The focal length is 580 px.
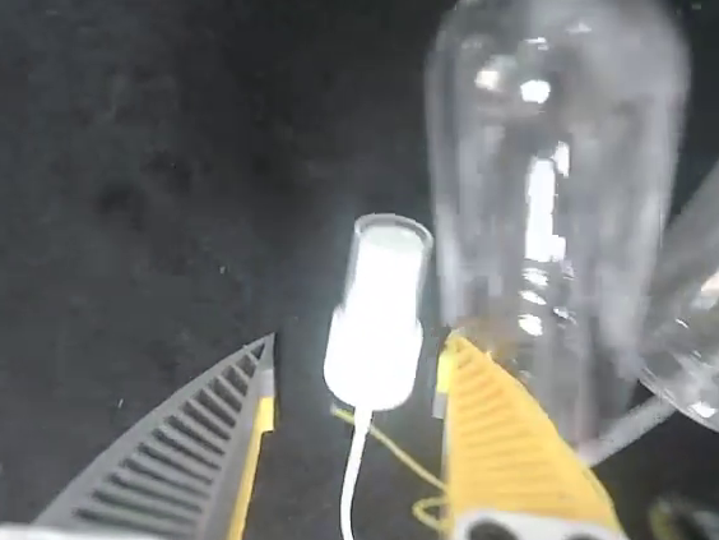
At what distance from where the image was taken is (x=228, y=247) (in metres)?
0.135

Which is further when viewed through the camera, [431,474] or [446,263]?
[431,474]

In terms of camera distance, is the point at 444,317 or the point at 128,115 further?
the point at 444,317

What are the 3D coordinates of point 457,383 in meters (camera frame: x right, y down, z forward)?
(0.020, 0.023, 0.119)

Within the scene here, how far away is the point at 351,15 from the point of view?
0.363 feet

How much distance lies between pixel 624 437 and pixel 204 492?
0.505ft

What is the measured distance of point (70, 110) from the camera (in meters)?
0.114

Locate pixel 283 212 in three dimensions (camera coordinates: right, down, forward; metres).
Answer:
(-0.017, -0.013, 0.131)

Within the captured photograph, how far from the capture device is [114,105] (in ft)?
0.375

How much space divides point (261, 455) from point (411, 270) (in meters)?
0.083

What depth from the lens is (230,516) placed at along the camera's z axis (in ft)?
0.302

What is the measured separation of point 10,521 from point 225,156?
14.6 centimetres

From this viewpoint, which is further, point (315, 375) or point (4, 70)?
point (315, 375)

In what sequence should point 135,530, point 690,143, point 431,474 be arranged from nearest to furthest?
point 135,530
point 690,143
point 431,474

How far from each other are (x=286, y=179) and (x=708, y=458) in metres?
0.181

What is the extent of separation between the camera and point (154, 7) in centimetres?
10.5

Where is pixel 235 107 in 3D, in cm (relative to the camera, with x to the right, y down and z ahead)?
(-2.5, -3.3, 11.7)

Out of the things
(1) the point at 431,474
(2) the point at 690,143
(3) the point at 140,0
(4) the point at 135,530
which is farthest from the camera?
(1) the point at 431,474

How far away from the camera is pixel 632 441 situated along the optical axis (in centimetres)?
19.6

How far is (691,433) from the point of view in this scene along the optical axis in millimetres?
198

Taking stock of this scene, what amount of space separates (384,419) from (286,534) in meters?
0.063

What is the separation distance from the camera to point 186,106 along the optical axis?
0.381 ft

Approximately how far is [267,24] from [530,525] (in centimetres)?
9.5
